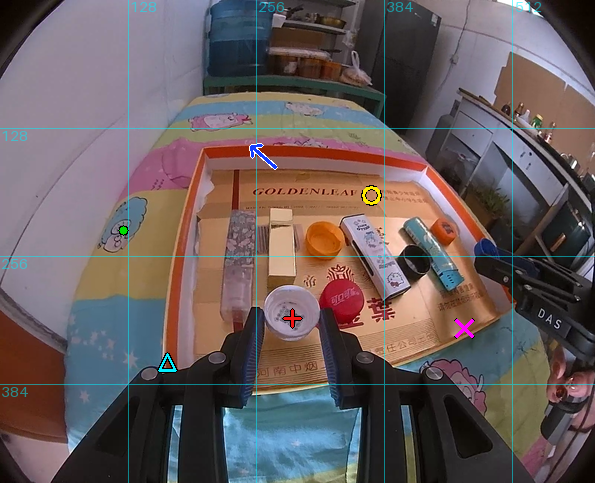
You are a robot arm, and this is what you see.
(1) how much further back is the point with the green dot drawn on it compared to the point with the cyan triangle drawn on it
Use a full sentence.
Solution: The distance from the camera to the point with the green dot drawn on it minus the distance to the point with the cyan triangle drawn on it comes out to 3.2 inches.
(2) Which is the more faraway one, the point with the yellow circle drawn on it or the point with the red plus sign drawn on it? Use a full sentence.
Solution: Between the point with the yellow circle drawn on it and the point with the red plus sign drawn on it, the one lying at greater depth is the point with the yellow circle drawn on it.
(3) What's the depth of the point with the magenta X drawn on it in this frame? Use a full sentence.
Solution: The distance from the camera to the point with the magenta X drawn on it is 6.0 inches.
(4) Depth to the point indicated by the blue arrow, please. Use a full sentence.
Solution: The depth of the point indicated by the blue arrow is 8.8 inches.
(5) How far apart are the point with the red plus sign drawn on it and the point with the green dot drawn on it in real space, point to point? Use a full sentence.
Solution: The segment joining the point with the red plus sign drawn on it and the point with the green dot drawn on it has a length of 6.9 inches.
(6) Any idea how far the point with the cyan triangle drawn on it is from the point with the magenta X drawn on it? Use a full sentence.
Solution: The straight-line distance between the point with the cyan triangle drawn on it and the point with the magenta X drawn on it is 8.7 inches.
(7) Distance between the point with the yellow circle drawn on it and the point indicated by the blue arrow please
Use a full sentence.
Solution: The segment joining the point with the yellow circle drawn on it and the point indicated by the blue arrow has a length of 5.7 inches.
